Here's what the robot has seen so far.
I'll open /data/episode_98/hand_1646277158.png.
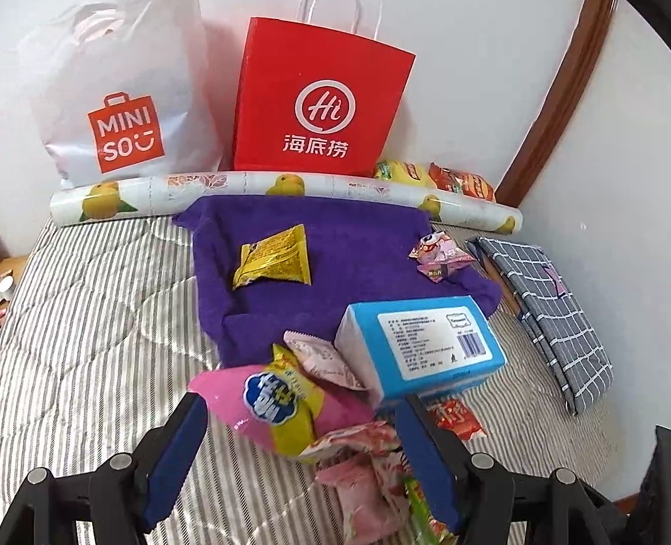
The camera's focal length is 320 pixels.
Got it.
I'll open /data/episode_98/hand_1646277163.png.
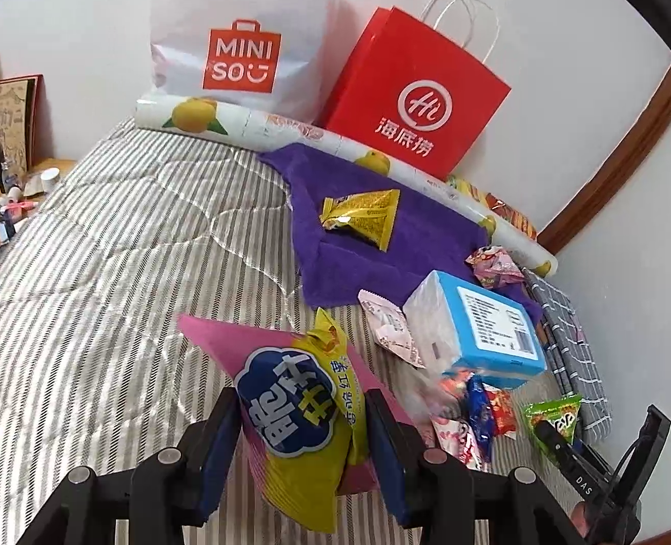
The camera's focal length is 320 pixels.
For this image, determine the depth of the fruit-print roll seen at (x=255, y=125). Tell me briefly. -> About 35.9 centimeters.
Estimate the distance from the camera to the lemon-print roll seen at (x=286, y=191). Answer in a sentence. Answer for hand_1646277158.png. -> It's roughly 41.2 centimeters from the lens.
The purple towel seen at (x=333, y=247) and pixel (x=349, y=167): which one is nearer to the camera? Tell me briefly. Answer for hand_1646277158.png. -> Looks like the purple towel seen at (x=333, y=247).
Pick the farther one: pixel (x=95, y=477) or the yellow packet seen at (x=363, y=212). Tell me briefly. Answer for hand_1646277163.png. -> The yellow packet seen at (x=363, y=212), I'd say.
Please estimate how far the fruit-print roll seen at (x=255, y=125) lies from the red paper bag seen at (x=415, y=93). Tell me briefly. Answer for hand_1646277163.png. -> Best guess: 23.2 centimeters.
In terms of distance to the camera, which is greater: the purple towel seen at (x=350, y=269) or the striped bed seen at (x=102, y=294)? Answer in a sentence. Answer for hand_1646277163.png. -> The purple towel, it's more distant.
